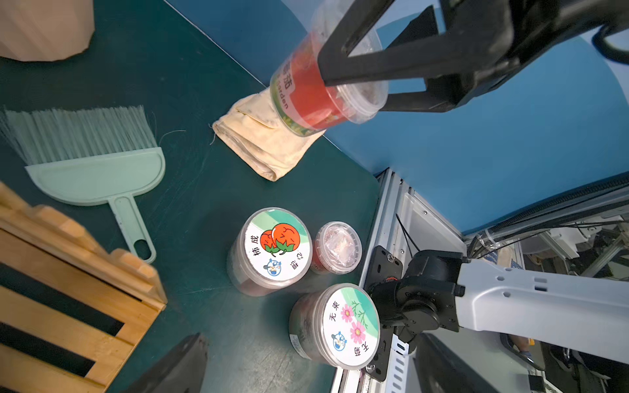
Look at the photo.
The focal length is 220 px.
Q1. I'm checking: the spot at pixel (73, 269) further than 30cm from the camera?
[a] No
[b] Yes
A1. a

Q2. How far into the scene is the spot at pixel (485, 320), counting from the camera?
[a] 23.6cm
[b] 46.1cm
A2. a

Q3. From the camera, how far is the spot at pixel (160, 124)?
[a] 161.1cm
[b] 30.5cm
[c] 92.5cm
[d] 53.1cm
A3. b

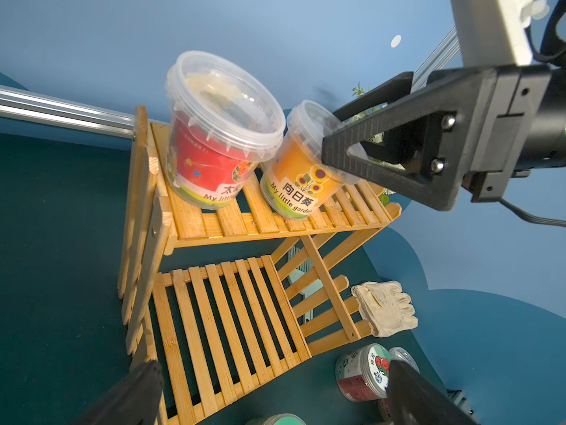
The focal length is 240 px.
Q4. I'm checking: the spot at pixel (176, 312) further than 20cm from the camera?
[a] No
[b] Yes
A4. b

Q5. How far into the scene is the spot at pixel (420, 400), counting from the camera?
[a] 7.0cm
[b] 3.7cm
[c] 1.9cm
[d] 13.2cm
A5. a

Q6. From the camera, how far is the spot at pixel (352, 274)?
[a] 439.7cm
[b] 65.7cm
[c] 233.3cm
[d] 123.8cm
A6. b

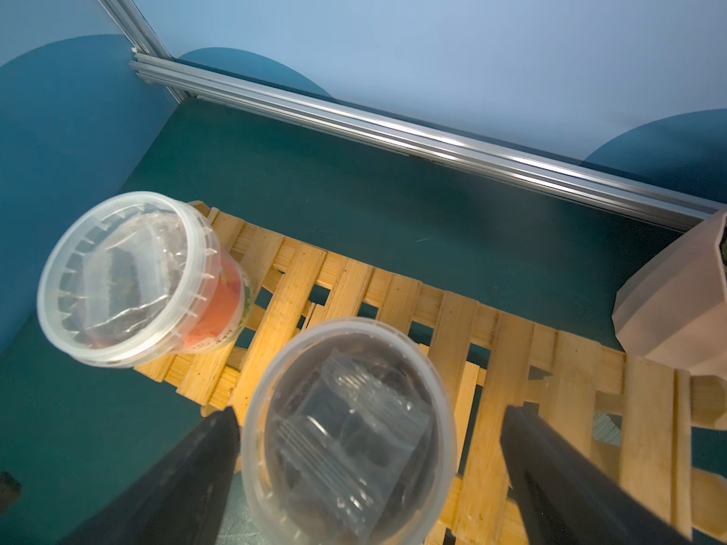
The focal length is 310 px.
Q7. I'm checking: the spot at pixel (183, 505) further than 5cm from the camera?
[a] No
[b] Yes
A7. b

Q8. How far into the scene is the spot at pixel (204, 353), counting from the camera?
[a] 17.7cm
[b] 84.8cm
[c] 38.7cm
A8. a

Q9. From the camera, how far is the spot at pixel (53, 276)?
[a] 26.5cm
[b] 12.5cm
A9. b

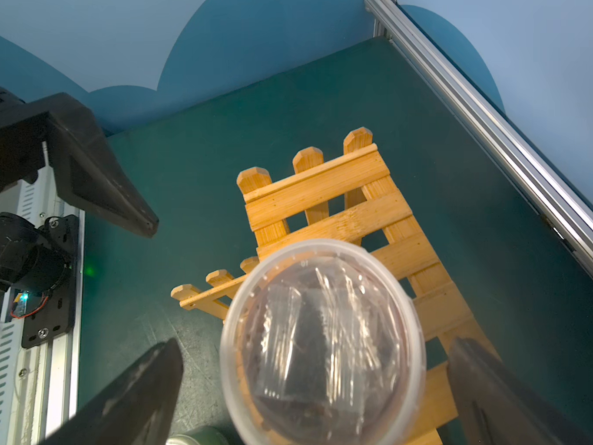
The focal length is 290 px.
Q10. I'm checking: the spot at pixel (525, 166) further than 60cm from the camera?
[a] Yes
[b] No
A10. b

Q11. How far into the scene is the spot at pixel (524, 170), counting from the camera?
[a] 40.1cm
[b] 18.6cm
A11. a

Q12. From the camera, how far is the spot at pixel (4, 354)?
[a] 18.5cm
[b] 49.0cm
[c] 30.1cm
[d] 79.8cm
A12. b

